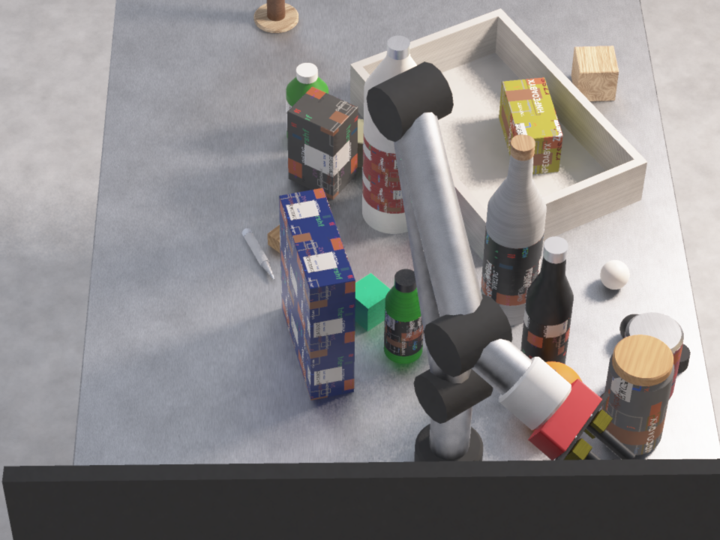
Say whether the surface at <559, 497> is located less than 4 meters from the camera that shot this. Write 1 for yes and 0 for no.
1
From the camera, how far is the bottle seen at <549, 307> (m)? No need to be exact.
2.6
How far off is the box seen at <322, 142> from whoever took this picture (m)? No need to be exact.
2.8
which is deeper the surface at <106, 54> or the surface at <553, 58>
surface at <106, 54>
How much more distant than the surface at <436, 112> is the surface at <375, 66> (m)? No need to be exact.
0.8
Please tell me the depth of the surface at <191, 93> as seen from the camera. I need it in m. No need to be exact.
3.0
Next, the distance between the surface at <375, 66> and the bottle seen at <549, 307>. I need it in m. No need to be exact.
0.6
